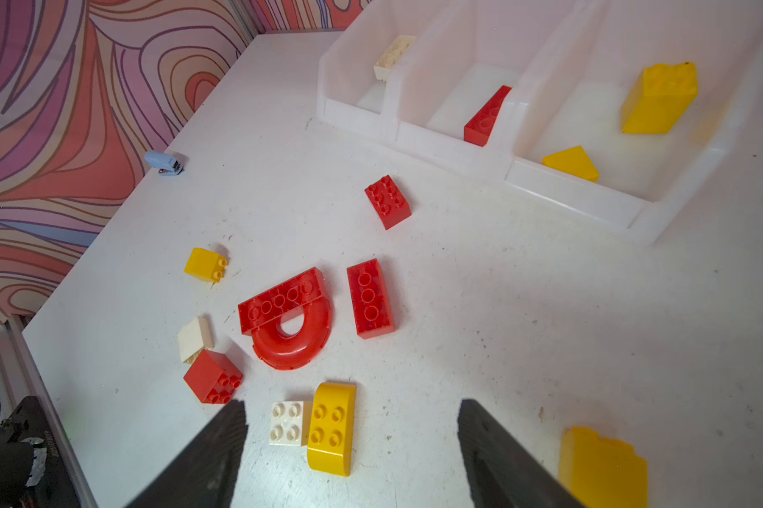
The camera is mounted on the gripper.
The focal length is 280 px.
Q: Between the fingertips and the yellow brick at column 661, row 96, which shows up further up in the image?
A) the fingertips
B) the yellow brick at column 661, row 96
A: B) the yellow brick at column 661, row 96
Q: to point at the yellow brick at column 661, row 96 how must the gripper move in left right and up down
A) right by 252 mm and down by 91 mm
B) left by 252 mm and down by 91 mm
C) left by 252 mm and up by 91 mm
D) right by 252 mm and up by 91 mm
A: D) right by 252 mm and up by 91 mm
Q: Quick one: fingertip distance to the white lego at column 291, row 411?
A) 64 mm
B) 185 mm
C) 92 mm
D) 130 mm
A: B) 185 mm
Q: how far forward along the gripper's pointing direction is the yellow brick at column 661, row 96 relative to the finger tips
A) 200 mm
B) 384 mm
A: A) 200 mm
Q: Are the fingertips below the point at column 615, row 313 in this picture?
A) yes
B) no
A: A) yes
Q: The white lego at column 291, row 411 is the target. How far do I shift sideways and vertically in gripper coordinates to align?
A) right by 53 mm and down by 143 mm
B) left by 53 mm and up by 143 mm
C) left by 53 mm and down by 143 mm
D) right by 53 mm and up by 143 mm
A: C) left by 53 mm and down by 143 mm
